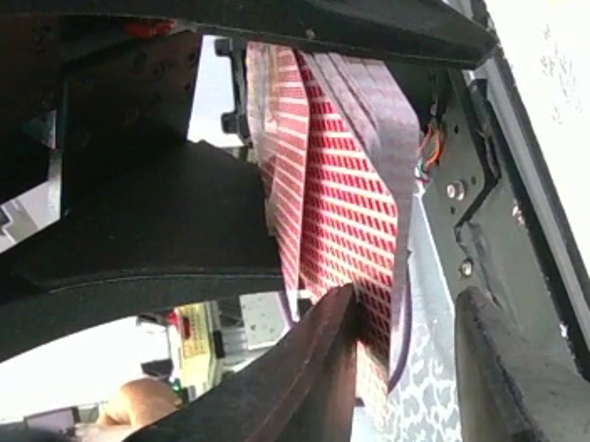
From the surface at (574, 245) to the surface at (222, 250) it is 25.2 centimetres.
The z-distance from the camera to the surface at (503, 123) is 44.0 centimetres.
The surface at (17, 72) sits 16.1 centimetres from the camera.
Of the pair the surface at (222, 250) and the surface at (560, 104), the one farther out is the surface at (560, 104).
